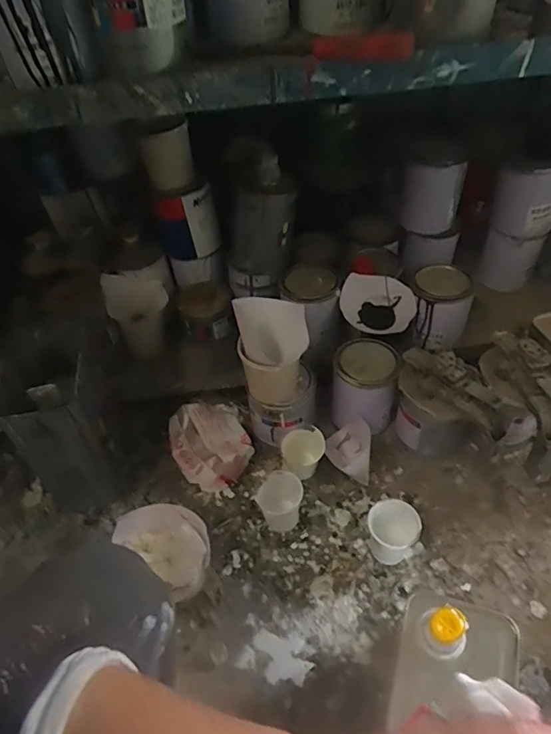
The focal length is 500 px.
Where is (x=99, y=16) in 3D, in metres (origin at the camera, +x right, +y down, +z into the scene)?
(-0.181, -0.361, 0.518)

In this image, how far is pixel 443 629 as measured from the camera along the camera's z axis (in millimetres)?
479

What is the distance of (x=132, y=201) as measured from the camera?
867 mm

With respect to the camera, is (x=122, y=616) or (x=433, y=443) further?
(x=433, y=443)

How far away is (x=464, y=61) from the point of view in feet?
1.768

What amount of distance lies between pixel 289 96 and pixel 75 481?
0.581 meters

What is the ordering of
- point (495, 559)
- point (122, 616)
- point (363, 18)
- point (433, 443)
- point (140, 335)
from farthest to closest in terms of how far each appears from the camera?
point (140, 335), point (433, 443), point (495, 559), point (363, 18), point (122, 616)

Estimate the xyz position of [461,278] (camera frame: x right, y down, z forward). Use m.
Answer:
(0.318, -0.151, 0.858)

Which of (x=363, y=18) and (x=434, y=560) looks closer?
(x=363, y=18)

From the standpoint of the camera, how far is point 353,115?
89.2 cm

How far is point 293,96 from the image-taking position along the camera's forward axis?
0.555m

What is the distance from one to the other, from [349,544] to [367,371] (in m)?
0.264

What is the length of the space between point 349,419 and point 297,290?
23.5 cm

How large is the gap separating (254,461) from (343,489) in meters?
0.155

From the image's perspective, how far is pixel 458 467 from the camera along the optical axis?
0.798 metres

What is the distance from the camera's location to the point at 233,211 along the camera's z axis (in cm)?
85.5

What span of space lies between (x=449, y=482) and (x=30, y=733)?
26.02 inches

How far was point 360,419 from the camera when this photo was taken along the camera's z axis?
2.641 ft

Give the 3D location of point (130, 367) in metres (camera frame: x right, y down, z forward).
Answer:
(-0.254, 0.002, 0.881)

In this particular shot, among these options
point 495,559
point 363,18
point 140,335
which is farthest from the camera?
point 140,335

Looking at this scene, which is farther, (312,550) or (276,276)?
(276,276)

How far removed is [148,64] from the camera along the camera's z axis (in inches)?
21.22

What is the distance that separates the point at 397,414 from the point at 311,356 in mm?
180
